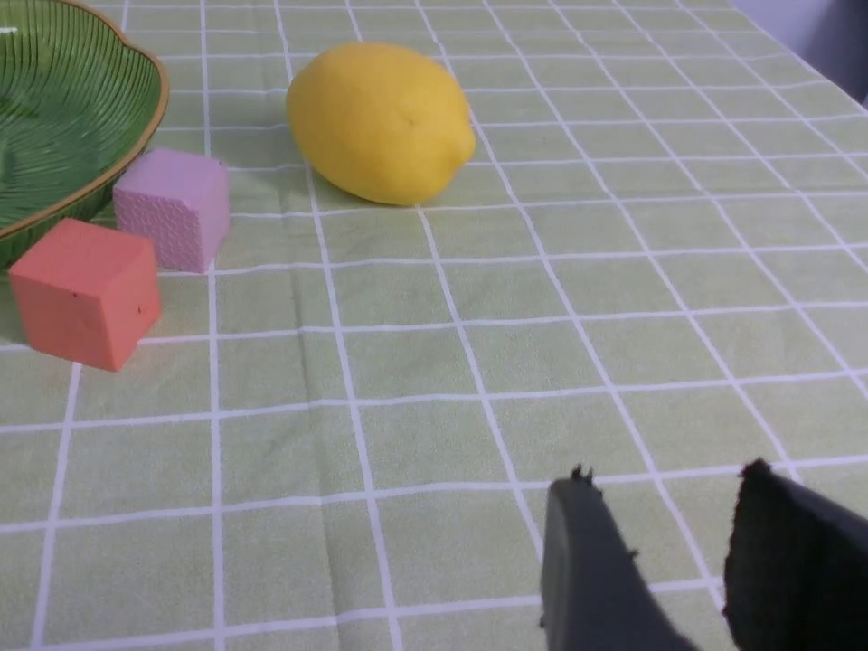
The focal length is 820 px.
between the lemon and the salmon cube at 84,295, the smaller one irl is the salmon cube.
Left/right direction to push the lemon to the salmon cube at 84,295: left.
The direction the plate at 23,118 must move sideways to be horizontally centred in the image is right.
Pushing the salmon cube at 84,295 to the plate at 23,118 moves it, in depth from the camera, farther
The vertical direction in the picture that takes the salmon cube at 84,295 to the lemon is up.
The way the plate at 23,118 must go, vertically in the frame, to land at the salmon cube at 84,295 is down.
